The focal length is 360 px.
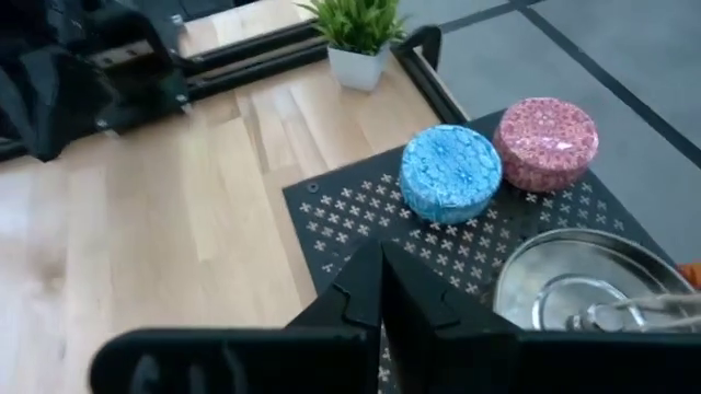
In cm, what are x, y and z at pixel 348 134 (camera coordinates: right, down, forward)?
(0.0, -8.2, 46.3)

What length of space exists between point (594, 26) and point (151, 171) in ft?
6.882

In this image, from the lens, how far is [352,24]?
15.90 inches

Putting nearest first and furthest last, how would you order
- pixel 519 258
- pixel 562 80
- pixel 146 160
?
pixel 519 258, pixel 146 160, pixel 562 80

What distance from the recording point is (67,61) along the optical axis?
0.844 ft

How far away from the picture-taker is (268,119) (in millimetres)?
485

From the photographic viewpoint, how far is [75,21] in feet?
0.843

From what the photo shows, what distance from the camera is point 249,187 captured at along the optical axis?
17.05 inches

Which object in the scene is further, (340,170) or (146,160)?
(146,160)

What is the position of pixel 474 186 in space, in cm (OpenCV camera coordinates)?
(7.6, -0.6, 21.5)

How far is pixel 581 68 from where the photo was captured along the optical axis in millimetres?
1599

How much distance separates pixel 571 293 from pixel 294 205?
0.180m

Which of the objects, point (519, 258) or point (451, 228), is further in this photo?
point (451, 228)

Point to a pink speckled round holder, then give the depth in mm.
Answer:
[546,142], 226 mm

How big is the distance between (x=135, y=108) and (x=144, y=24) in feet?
0.812

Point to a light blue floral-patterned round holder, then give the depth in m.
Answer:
[450, 173], 0.220 m

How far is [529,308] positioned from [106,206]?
0.472 metres

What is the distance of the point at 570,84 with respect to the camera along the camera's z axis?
1.555 meters

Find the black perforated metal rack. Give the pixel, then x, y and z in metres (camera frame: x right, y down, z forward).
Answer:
(352,223), at (0.002, 0.019, 0.250)

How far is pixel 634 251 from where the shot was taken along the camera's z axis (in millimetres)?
144
